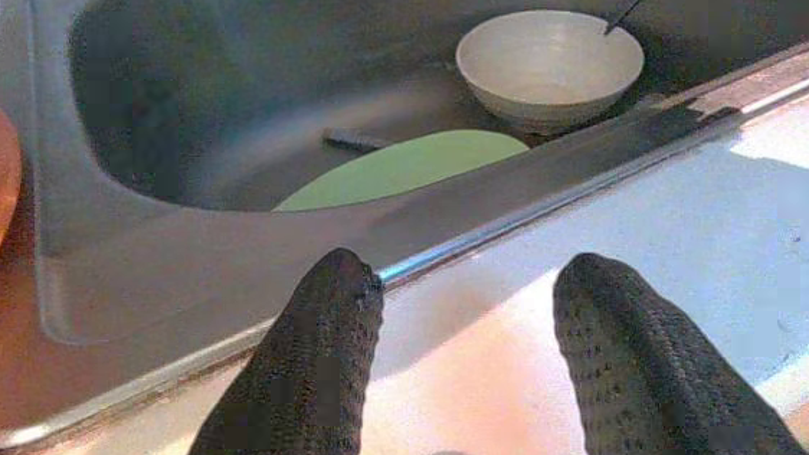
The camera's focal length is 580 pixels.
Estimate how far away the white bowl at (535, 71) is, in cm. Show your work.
Actual size ≈ 15.4 cm
Opposite edges: (461, 71), (639, 71)
Size in pixels = 639 - 461 = 178 px
Distance from the camera = focal length * actual size / size in pixels = 580 * 15.4 / 178 = 50.2 cm
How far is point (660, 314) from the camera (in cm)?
7.6
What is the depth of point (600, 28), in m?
0.544
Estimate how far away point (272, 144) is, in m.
0.514
